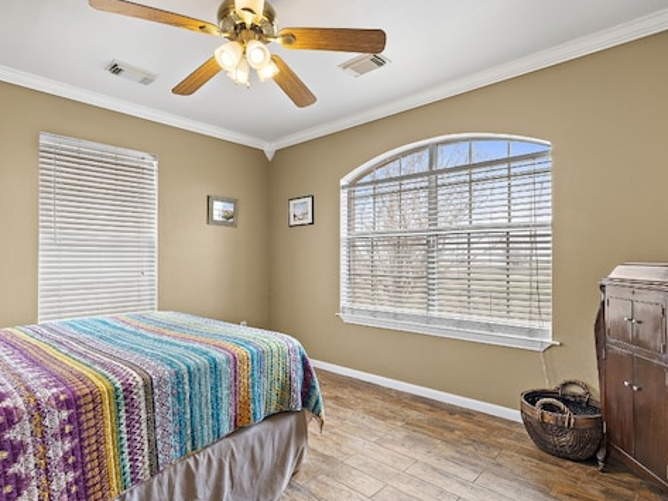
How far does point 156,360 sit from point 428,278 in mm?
2396

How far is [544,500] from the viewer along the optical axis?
6.26ft

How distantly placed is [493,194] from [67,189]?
136 inches

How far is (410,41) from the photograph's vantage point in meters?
2.56

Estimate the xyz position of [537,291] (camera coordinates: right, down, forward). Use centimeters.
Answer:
(146, 30, 283)

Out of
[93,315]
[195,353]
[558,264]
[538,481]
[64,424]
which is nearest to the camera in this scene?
[64,424]

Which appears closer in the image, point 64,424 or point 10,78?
point 64,424

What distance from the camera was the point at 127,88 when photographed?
315 cm

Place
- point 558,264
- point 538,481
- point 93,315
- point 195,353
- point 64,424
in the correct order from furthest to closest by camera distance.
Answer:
point 93,315
point 558,264
point 538,481
point 195,353
point 64,424

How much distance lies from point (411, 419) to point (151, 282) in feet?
8.69

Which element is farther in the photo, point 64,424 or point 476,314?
point 476,314

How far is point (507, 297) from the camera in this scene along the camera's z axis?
295cm

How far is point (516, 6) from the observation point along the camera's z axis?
223cm

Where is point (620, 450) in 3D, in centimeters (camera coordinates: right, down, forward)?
(153, 108, 209)

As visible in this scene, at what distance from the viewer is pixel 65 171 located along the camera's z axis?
123 inches

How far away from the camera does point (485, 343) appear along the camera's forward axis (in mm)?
3020

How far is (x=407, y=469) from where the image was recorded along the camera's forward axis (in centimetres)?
218

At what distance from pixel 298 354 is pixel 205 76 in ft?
5.47

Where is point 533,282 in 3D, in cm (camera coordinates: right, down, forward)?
(144, 24, 285)

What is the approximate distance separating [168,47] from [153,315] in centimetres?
183

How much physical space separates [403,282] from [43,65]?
330 cm

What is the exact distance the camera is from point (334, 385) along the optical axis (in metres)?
3.61
